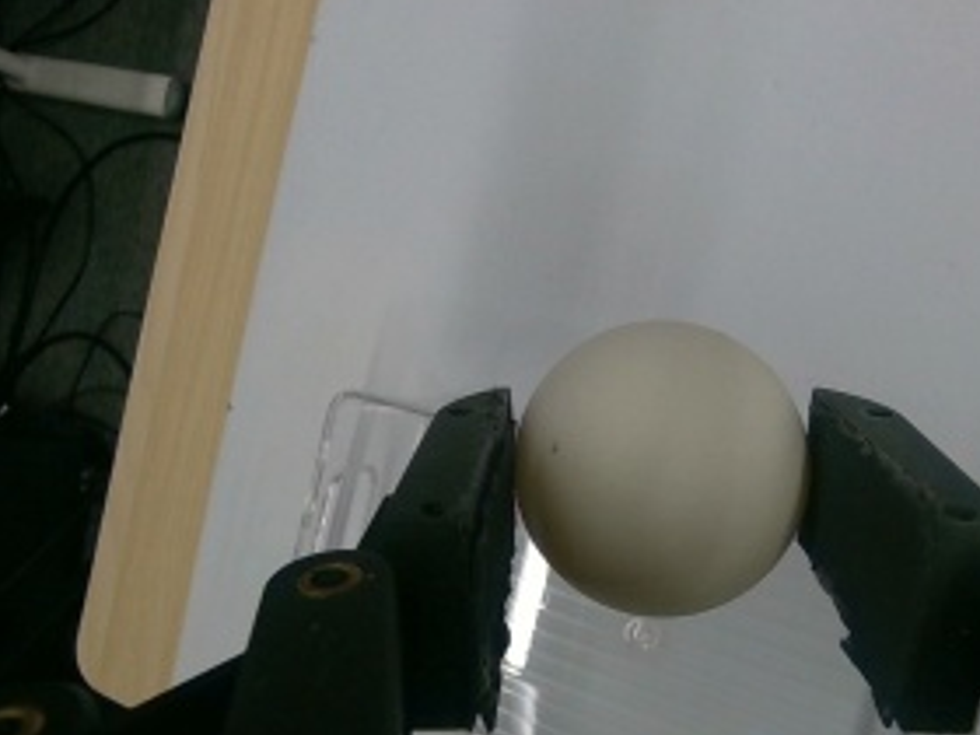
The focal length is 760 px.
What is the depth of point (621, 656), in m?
0.333
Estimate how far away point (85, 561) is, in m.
1.216
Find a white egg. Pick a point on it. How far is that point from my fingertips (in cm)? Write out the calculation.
Where the fingertips would meet: at (663, 446), depth ≈ 11.2 cm
White egg: at (663, 432), depth ≈ 9.3 cm
Ahead = object depth − fingertip depth = 9.3 − 11.2 = -1.9 cm
Right of the fingertips ≈ -0.2 cm
Down from the fingertips ≈ -0.3 cm
Total distance = √(ahead² + right² + down²) = √((-1.9)² + (-0.2)² + (-0.3)²) = 1.9 cm
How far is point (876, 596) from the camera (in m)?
0.079
